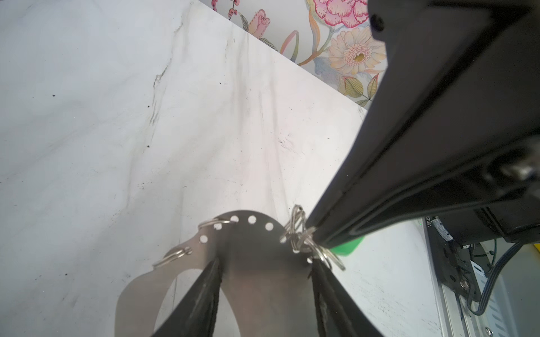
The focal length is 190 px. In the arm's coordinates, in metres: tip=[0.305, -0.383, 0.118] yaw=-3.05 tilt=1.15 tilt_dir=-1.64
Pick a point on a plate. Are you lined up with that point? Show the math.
Plate: at (254, 248)
Spot straight below the gripper: (258, 277)
Offset right in the image ~ -0.005 m
Offset up in the image ~ 0.012 m
Image right, in the arm's axes = (cos(yaw), sin(yaw)) = (cos(-3.05), sin(-3.05)) = (-0.996, -0.091)
Image up, in the arm's axes = (-sin(yaw), cos(yaw)) = (0.091, -0.996)
Move = offset right * image right + offset up * image up = -0.005 * (-0.996, -0.091) + 0.012 * (0.091, -0.996) = (0.006, -0.011) m
New position = tip + move = (0.305, -0.383) + (0.006, -0.011) = (0.311, -0.394) m
Length of the move = sqrt(0.006**2 + (-0.011)**2) = 0.013 m
Lined up (within 0.02 m)? 0.013 < 0.02, so yes
